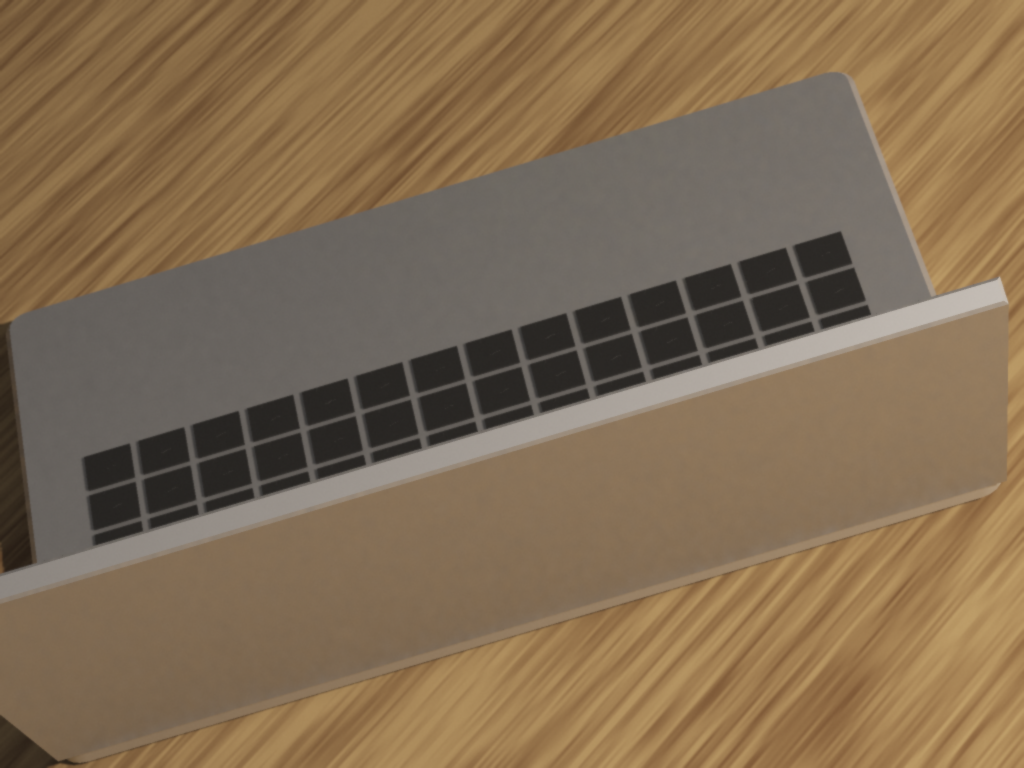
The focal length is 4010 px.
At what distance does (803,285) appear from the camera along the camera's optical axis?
1.31 meters

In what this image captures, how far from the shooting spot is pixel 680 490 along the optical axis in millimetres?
1146

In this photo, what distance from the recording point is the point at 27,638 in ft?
3.63

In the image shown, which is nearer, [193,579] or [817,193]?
[193,579]

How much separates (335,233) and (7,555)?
16.3 centimetres

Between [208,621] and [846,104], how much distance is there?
0.35 meters

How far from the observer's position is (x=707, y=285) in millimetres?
1325

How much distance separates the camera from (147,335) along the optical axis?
4.512ft

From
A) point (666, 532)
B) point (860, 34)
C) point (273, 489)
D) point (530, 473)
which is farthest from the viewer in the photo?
point (860, 34)

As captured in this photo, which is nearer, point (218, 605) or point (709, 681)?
point (218, 605)

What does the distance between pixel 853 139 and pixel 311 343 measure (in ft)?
0.65

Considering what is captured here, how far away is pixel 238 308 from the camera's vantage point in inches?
54.09

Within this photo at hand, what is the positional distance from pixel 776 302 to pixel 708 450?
0.671ft

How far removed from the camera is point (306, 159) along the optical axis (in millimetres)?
1441

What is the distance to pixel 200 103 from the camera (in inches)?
58.23

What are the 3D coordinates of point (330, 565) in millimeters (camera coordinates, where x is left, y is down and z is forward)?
(51, 51, 1121)

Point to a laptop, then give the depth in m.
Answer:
[466,357], 1.329 m

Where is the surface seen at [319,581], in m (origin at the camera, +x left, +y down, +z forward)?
(0.054, 0.056, 1.134)
